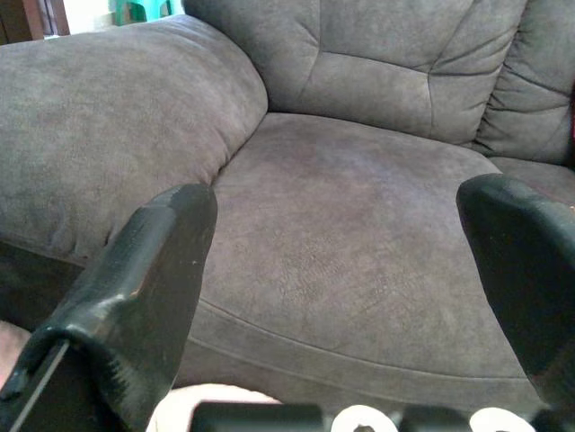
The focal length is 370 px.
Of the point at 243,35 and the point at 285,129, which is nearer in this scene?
the point at 285,129

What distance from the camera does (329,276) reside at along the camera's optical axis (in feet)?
1.258

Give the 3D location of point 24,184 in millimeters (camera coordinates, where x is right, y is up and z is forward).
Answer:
(-206, 16, 280)

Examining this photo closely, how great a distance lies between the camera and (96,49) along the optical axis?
1.354 feet

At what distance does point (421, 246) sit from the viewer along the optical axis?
0.419 m

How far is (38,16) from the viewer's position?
110.1 centimetres

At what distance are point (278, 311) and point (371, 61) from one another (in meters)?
0.551

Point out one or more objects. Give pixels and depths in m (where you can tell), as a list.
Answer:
- pillow [223, 393]
- seat cushion [351, 235]: 0.417 m

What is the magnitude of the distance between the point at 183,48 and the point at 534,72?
0.681 meters

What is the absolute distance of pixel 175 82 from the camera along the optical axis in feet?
1.473

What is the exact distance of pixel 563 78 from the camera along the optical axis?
0.721 m

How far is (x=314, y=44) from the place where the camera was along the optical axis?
0.706m

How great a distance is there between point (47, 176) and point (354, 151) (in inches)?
16.66

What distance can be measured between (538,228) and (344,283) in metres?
0.323

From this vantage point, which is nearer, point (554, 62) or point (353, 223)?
point (353, 223)

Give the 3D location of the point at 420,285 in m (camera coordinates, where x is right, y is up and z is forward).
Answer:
(0.144, -0.087, 0.388)

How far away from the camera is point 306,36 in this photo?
2.302ft

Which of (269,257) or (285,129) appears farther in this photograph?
(285,129)
